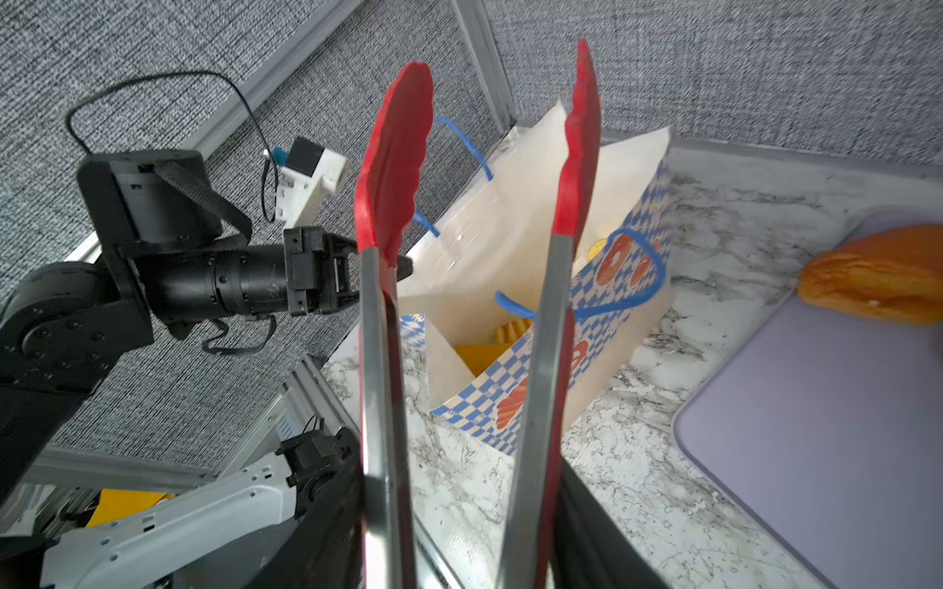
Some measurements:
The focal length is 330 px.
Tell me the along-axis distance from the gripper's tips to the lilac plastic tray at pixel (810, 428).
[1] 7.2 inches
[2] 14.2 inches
[1]
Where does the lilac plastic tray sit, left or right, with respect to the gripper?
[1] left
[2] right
[2]
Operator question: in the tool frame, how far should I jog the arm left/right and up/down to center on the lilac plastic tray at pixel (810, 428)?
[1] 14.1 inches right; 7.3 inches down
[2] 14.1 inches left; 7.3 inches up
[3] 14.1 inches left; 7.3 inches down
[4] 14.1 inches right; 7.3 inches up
[1]
